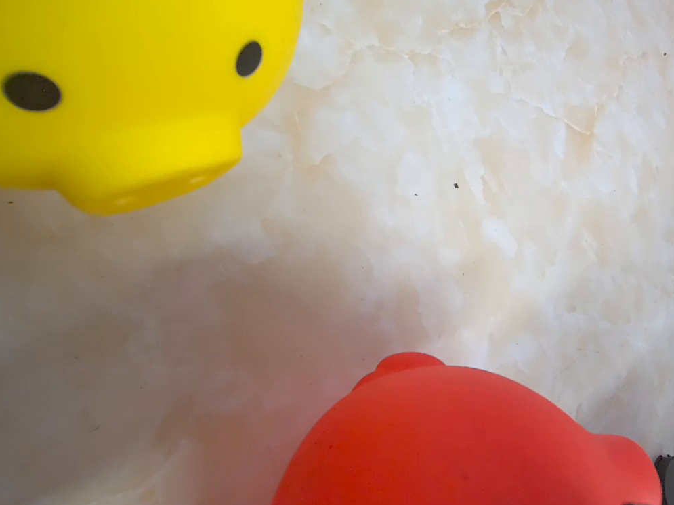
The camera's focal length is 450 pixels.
3D distance between point (x=393, y=10) and point (x=650, y=242) = 0.234 m
depth to point (x=509, y=95) = 0.251 m
proximity winner point (x=650, y=242) vs point (x=13, y=293) = point (x=13, y=293)
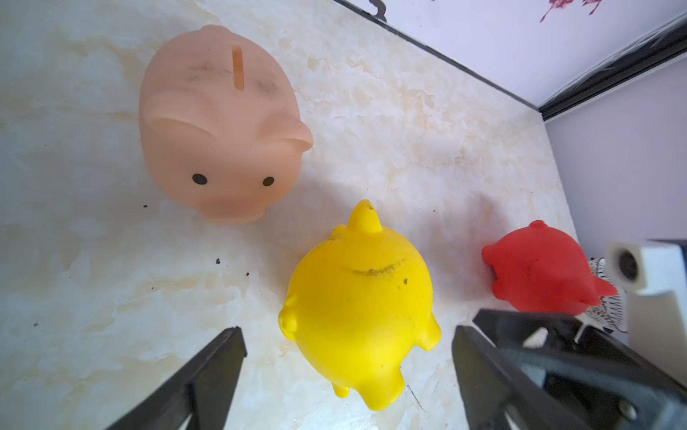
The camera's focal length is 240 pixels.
3D distance between point (x=508, y=231) and point (x=397, y=221) = 0.246 m
depth to point (x=508, y=231) = 0.415 m
proximity winner point (x=397, y=221) vs point (x=206, y=291) = point (x=206, y=291)
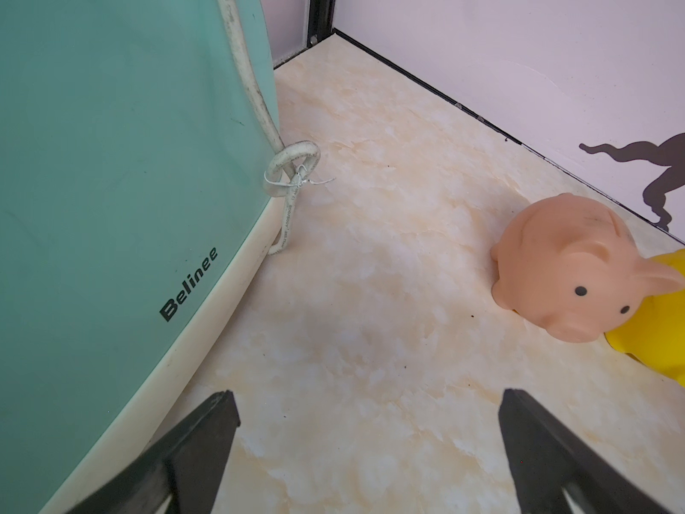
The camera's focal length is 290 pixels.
3D distance between point (x=110, y=302) and point (x=224, y=428) = 0.070 m
depth to point (x=80, y=378) = 0.122 m
proximity winner point (x=110, y=302) vs point (x=221, y=236) = point (x=110, y=302)
